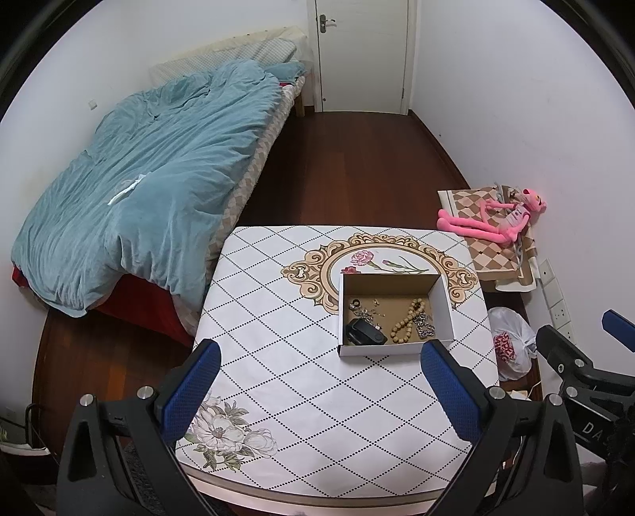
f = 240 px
Between the spot at (356,230) and the small table at (302,380), the nearer to the camera turns out to be the small table at (302,380).
Out of the spot at (229,120) and the dark wood floor at (357,166), the one further from the camera is the dark wood floor at (357,166).
The open white cardboard box at (393,349) sits 341 millimeters from the camera.
For the spot at (357,301) versus the spot at (334,121), closer to the camera is the spot at (357,301).
The distance from the camera to the spot at (358,197) is 1268 millimeters.
The camera's distance to the spot at (386,321) comes out to 412 millimeters.
The distance between the lens and the spot at (265,281) is 471 millimeters.
Taking depth into account, the small table at (302,380) and the open white cardboard box at (393,349) are 153 millimeters apart.
